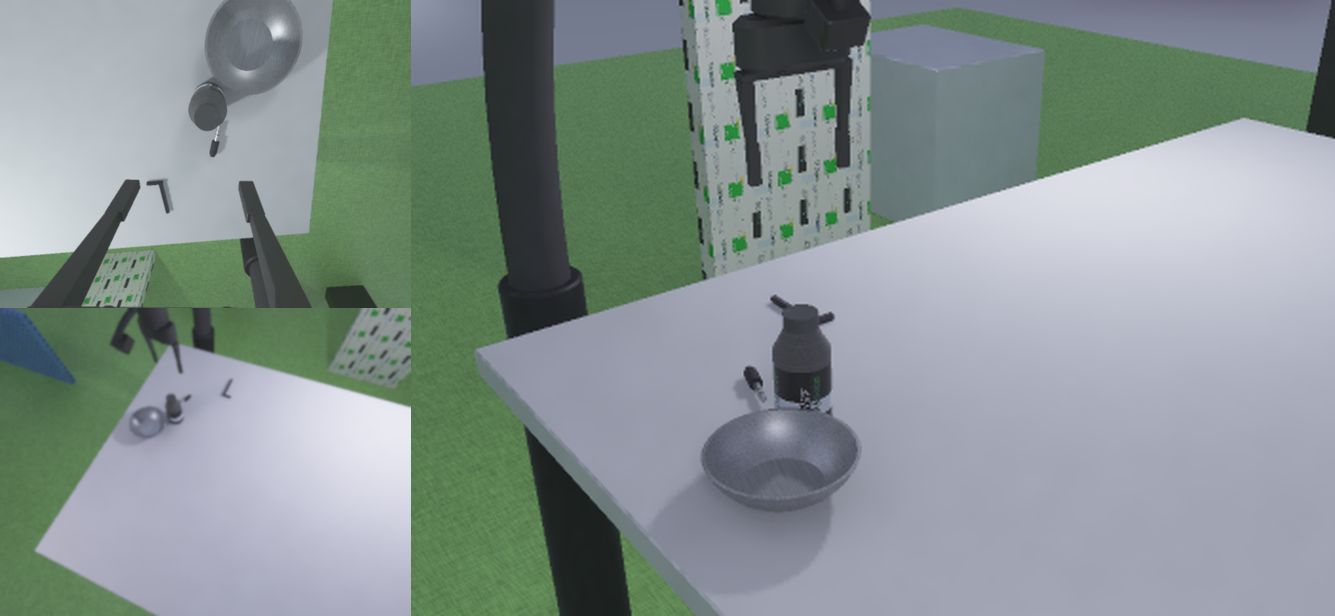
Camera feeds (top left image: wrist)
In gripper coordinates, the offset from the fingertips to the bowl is 7.8 centimetres right, 9.2 centimetres up and 21.2 centimetres forward.
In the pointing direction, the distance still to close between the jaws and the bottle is 11.2 centimetres.
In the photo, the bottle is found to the right of the gripper.
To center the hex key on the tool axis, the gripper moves 7.2 centimetres left and 16.4 centimetres down.
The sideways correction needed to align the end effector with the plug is 2.8 centimetres right.
